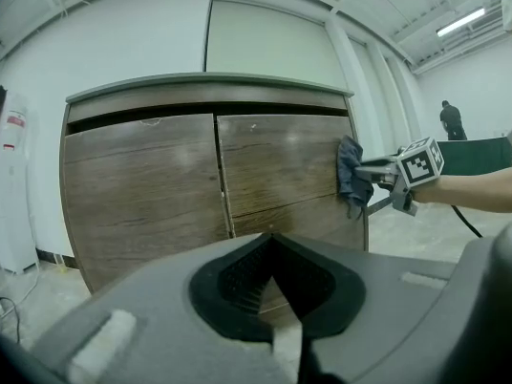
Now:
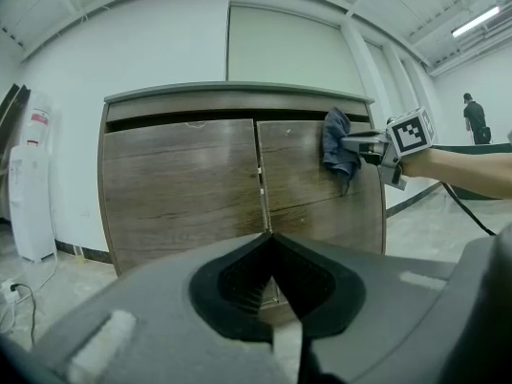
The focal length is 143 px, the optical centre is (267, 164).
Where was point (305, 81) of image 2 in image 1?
[286, 77]
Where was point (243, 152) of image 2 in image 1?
[200, 151]
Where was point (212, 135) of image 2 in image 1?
[167, 133]
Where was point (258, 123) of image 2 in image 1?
[218, 118]
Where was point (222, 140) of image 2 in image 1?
[177, 139]
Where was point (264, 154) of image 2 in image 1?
[225, 153]
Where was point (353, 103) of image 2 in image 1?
[331, 96]
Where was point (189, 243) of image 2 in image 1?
[148, 252]
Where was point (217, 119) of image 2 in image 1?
[173, 115]
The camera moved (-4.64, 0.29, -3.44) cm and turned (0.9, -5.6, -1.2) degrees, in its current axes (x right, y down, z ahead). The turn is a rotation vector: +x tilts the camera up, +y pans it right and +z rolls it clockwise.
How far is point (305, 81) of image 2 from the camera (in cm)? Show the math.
Match in image 1: (286, 77)
Lens distortion: too large to triangulate
Depth by eye ~ 119.8 cm
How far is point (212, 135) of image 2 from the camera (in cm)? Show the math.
Match in image 1: (167, 133)
Lens distortion: too large to triangulate
Depth by eye ~ 28.8 cm
